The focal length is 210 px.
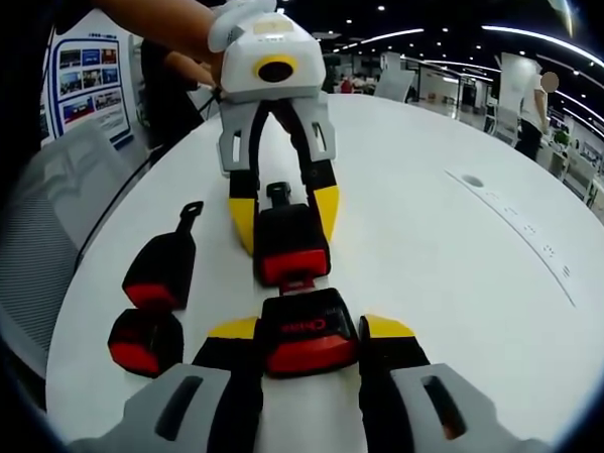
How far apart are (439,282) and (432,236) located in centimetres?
5.7

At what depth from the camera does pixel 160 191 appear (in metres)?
0.300

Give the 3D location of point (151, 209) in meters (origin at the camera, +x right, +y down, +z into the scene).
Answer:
(-0.219, -0.025, 0.255)

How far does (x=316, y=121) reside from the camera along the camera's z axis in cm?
15.8

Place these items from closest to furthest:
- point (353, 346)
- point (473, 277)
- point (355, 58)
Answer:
point (353, 346) → point (473, 277) → point (355, 58)

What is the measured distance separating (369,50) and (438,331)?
20.506 feet

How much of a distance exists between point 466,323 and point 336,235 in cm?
13.5

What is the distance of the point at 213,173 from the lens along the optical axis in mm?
331

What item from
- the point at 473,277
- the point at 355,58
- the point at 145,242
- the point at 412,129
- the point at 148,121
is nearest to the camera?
the point at 473,277

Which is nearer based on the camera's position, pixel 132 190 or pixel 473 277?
pixel 473 277

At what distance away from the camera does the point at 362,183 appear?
269 mm

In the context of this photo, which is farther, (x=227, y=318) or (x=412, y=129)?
(x=412, y=129)

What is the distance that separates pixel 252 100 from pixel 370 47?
243.97 inches

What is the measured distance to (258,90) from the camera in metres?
0.120

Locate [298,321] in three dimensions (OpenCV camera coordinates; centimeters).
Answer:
(-0.2, 4.8, 10.0)

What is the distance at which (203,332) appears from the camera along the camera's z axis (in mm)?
119

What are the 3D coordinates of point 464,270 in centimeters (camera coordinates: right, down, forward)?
(14.0, 3.8, 14.2)

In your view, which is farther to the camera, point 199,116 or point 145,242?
point 199,116

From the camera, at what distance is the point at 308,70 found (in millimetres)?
112

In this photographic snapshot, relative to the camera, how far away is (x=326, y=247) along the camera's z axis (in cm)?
14.0

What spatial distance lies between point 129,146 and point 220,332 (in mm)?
2510

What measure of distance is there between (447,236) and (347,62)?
5987 mm

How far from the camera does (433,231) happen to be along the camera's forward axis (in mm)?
185
